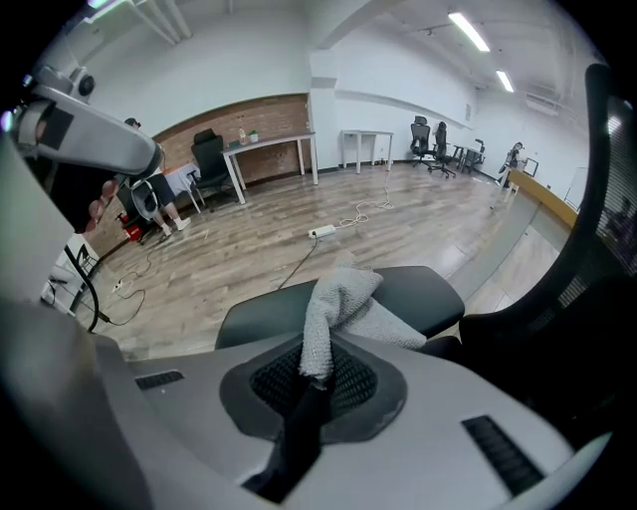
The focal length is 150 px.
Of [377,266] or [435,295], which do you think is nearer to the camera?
[435,295]

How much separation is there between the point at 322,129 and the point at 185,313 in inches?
117.14

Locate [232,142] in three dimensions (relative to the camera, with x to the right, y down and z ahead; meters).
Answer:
(-1.184, -1.509, 1.537)

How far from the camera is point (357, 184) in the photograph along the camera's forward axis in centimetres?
200.4

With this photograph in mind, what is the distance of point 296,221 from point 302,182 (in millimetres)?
1153

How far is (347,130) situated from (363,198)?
61.39 inches

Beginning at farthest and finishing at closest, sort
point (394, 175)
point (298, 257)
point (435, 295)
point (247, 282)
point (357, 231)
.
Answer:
point (394, 175) > point (357, 231) > point (298, 257) > point (247, 282) > point (435, 295)

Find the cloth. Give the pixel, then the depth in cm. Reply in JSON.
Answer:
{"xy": [339, 303], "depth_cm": 11.1}

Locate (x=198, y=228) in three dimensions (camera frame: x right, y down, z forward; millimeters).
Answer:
(-1543, -350, 1558)

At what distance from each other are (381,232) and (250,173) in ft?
7.691

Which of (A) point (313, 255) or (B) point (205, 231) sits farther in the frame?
(B) point (205, 231)

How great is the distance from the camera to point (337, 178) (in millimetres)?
2232

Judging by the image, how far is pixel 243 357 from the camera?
0.208 feet

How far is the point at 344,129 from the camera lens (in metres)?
2.190

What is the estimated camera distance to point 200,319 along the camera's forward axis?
0.752 m

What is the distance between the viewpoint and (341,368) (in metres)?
0.080

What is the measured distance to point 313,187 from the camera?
79.44 inches

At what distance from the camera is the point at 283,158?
2.279 metres
